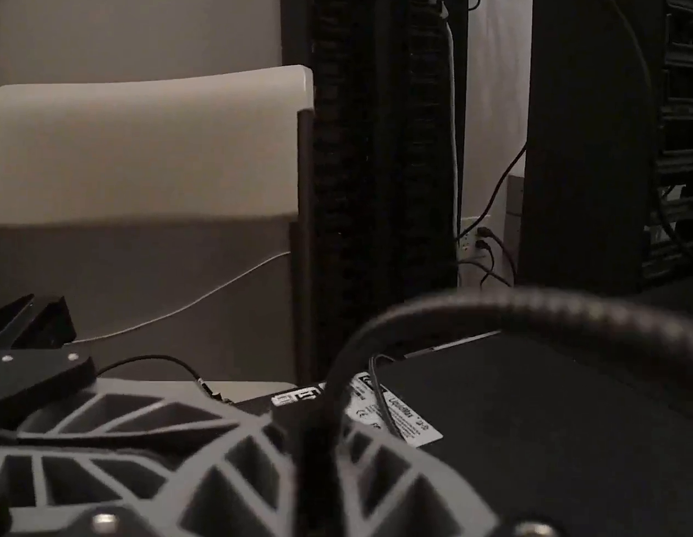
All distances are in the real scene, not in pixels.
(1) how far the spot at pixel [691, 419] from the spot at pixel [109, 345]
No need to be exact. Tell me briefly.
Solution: Just about 102 cm.
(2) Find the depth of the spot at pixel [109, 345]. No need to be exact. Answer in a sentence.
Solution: Its depth is about 103 cm.
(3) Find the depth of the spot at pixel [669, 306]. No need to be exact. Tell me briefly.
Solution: 38 cm.
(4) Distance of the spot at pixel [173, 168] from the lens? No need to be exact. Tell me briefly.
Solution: About 71 cm from the camera.
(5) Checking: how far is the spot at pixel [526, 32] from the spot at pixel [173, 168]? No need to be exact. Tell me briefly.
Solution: Somewhere around 108 cm.
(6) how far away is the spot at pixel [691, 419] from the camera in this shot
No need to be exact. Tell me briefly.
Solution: Roughly 25 cm from the viewpoint.
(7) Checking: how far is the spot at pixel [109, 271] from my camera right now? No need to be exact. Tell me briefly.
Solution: Roughly 100 cm from the viewpoint.
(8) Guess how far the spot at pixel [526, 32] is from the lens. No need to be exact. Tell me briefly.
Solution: 137 cm.
